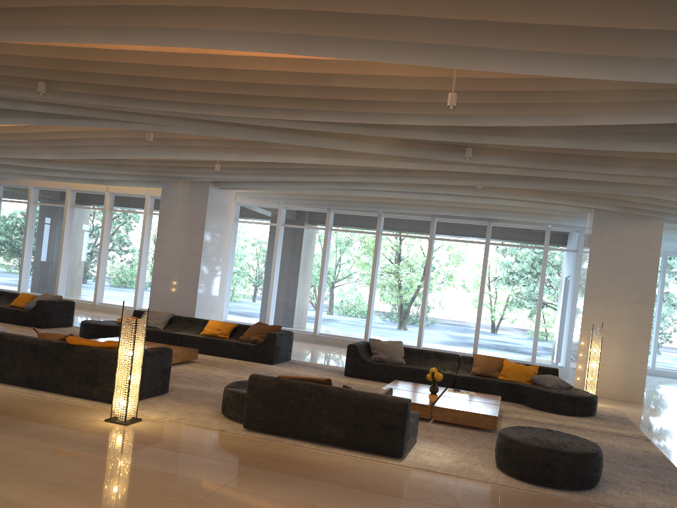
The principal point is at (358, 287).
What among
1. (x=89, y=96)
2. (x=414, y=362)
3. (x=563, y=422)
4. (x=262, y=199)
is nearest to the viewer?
(x=89, y=96)

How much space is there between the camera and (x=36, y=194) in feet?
59.2

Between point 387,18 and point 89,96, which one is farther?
point 89,96

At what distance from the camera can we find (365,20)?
4696 millimetres

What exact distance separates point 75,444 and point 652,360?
52.4 feet

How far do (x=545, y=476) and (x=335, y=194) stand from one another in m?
10.3

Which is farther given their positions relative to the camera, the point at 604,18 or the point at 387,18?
the point at 387,18

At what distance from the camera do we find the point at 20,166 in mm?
15003

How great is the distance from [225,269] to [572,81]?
10572mm

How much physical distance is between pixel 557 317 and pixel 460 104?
887cm

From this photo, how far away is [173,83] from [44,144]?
6.28m

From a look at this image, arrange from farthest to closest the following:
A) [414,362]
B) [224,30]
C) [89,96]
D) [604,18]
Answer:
[414,362] > [89,96] > [224,30] > [604,18]

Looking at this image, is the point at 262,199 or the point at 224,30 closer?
the point at 224,30

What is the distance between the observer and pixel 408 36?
184 inches

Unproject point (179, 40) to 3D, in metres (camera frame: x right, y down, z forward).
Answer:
(-1.57, -2.16, 5.12)

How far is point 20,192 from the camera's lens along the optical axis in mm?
18234

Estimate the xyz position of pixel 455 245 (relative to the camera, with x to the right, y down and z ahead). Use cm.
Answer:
(243, -105, 1468)

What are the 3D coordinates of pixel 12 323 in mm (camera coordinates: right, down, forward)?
(-7093, 723, 12022)

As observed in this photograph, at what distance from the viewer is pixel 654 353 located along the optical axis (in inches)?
659

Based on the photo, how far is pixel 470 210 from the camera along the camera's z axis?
1354 cm

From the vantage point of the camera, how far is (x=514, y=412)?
862cm

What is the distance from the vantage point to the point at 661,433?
8.36m

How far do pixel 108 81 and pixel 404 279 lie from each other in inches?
365
